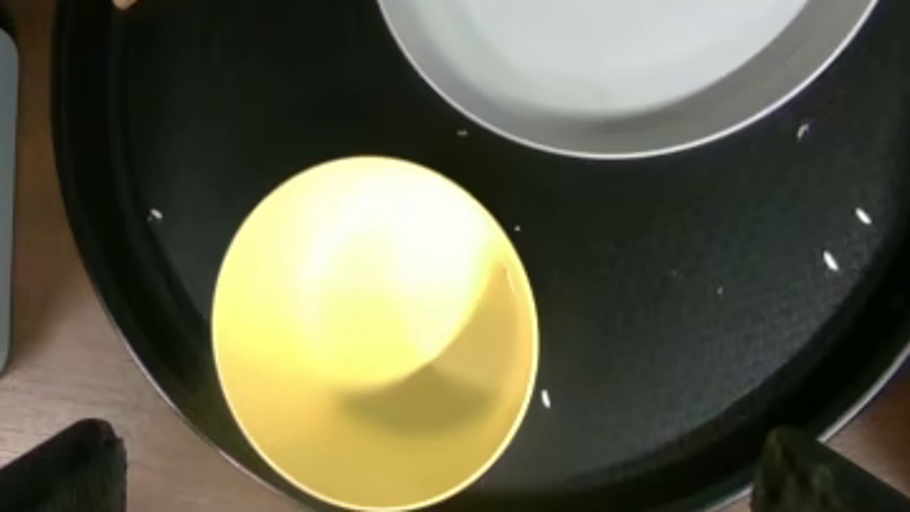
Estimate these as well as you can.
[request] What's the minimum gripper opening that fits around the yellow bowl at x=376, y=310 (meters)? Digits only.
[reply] 0.12
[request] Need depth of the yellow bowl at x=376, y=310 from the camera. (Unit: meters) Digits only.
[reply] 0.32
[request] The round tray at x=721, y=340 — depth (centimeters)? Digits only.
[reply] 29
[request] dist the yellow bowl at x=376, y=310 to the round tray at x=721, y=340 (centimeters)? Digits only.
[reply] 13
